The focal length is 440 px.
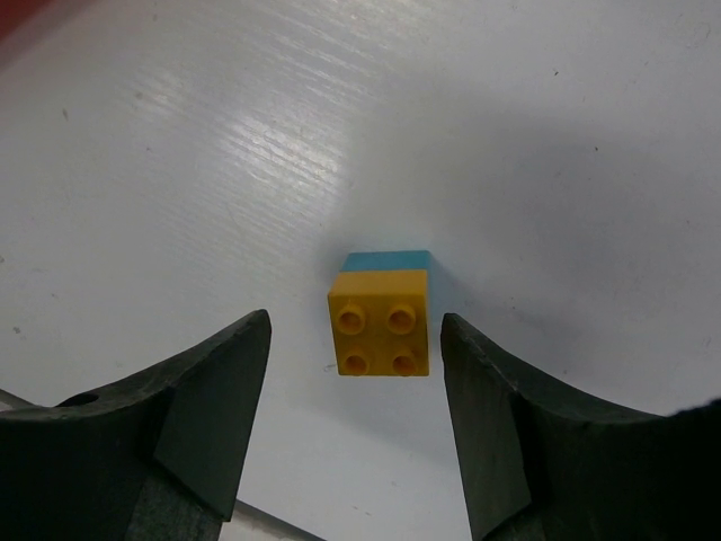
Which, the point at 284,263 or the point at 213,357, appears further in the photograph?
the point at 284,263

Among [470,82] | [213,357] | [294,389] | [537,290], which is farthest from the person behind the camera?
[294,389]

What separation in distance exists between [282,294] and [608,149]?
0.443 feet

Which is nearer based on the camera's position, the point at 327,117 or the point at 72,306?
the point at 327,117

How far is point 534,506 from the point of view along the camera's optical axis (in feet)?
0.219

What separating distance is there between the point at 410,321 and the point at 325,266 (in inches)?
2.21

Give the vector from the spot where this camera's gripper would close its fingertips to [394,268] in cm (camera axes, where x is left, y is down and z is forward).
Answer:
(-1.4, -1.8, 0.8)

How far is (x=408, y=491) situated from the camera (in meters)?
0.222

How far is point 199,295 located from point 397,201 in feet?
0.321

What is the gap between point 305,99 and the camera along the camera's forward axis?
0.157 meters

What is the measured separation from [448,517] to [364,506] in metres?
0.044

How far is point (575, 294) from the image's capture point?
169 millimetres

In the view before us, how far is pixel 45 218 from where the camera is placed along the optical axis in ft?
0.630

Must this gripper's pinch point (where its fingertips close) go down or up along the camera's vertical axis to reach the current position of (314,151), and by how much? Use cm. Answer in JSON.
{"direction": "up", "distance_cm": 6.2}

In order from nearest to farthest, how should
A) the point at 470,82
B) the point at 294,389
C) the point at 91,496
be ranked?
the point at 91,496, the point at 470,82, the point at 294,389

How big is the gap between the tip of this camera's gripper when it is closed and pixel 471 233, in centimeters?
5.7

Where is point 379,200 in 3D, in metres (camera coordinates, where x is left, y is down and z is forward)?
(-0.004, -0.026, 0.167)

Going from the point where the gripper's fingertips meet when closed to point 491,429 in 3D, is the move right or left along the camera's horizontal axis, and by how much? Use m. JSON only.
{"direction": "right", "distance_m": 0.030}

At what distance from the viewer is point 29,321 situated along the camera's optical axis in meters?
0.216

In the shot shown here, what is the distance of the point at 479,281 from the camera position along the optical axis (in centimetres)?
17.3

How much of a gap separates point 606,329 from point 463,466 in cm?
9.3

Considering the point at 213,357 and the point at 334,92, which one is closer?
the point at 213,357

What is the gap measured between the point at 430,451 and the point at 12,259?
0.216m

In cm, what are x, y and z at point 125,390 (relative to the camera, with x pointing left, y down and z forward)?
(4.6, 2.3, 8.3)

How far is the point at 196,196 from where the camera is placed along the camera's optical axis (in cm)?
17.8

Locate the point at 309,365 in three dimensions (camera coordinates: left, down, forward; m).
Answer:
(0.027, 0.044, 0.201)

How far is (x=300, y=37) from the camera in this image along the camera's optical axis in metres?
0.149
